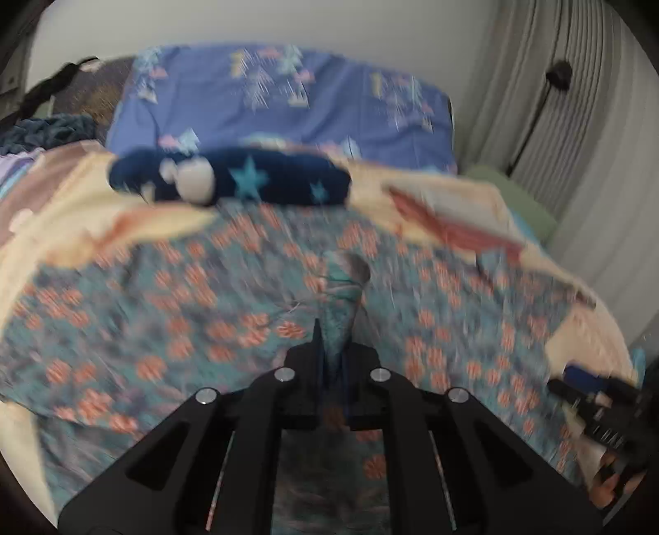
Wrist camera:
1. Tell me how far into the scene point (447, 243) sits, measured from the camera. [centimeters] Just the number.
32.8
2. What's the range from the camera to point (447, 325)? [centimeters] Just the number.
21.2
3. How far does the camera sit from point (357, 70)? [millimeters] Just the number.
824
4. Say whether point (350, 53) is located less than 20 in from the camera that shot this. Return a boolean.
False
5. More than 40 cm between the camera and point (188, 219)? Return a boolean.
False
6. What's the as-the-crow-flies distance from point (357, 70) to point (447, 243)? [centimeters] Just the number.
91.8
